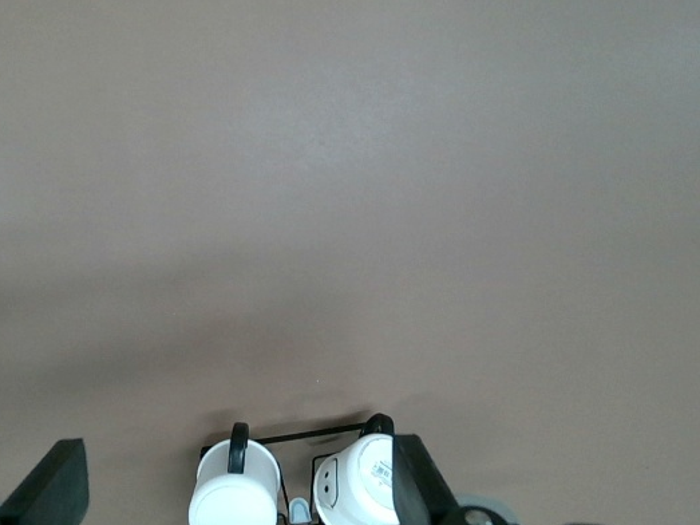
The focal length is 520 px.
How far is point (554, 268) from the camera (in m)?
0.627
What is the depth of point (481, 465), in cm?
66.3
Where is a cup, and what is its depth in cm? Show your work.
Location: (234, 501)
Edge pixels: (196, 488), (276, 495)
Span in pixels = sqrt((276 - 196)**2 + (495 - 488)**2) = 80 px
True span ~ 8.0 cm
Distance from the camera = focal length * true span / span in pixels = 520 * 8.0 / 80 = 52.0 cm
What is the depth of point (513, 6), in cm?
58.3
